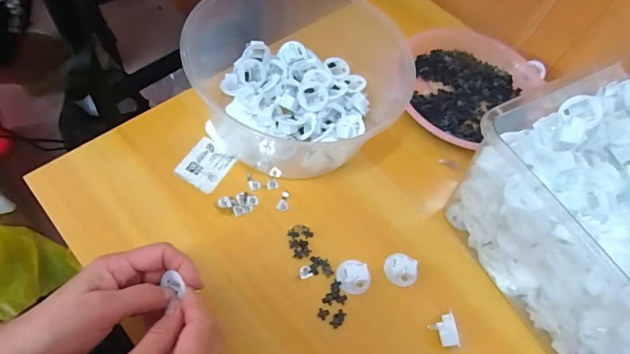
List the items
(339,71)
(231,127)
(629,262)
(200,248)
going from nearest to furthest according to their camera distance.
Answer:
(629,262) → (200,248) → (231,127) → (339,71)

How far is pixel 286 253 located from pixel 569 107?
0.979ft

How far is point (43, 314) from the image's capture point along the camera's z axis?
25.7 cm

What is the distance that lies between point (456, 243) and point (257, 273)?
21.0 centimetres

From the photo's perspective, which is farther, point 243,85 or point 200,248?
point 243,85

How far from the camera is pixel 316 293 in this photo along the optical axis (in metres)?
0.38

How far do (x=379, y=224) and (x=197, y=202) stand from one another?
192mm

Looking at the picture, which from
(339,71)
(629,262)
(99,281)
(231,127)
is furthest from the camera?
(339,71)

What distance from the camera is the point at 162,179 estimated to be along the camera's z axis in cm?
41.7

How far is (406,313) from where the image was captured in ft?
1.26

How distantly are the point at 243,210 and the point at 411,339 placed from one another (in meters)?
0.20

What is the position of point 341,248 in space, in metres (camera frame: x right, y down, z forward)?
(0.026, 0.072, 0.405)

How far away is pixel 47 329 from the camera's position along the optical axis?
0.25m

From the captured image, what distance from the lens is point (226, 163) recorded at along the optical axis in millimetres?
435

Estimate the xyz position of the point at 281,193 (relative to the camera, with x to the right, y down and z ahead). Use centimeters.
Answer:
(-3.6, 1.8, 42.2)

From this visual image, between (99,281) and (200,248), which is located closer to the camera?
(99,281)

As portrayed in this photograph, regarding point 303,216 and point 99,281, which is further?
point 303,216

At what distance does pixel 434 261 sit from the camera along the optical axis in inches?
16.37

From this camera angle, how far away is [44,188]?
0.39 m

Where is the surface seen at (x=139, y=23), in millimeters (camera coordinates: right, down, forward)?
(-537, -472, 1209)

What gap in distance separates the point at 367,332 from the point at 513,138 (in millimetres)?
214

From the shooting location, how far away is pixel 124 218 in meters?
0.39

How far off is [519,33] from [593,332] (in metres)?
0.42
